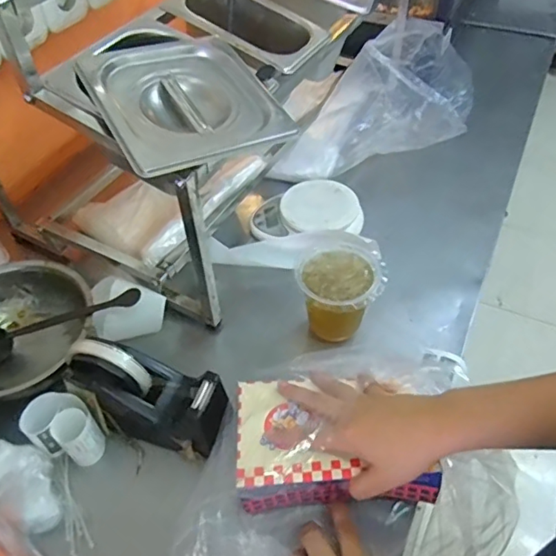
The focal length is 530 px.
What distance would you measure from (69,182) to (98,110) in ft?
2.030

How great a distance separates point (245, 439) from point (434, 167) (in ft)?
1.752

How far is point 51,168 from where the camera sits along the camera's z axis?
806 mm

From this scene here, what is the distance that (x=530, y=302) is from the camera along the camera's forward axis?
1.692 metres

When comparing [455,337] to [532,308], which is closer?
[455,337]

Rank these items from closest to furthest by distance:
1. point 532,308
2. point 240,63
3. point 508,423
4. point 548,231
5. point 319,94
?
point 508,423
point 240,63
point 319,94
point 532,308
point 548,231

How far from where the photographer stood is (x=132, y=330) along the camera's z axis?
2.006 ft

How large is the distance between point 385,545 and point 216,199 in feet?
1.398

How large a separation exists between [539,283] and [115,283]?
154.5cm

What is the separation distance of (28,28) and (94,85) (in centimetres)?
25.2

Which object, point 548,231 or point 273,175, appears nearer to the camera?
point 273,175

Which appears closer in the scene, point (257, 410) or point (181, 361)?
point (257, 410)

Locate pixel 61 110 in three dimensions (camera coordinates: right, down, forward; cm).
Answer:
(-19.9, -15.4, 48.6)

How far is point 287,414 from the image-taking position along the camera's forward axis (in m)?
0.497

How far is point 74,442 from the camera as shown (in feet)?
1.659

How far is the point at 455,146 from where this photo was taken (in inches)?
32.87

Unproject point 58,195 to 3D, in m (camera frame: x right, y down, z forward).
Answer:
(-0.436, -0.164, 1.050)

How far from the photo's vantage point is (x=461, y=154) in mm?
829

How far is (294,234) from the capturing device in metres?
0.710

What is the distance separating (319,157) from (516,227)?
1363 mm

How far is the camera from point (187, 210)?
1.639 feet

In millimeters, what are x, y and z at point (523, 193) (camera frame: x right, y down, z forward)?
(942, -324, 2027)

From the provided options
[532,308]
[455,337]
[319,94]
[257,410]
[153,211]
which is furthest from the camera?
[532,308]
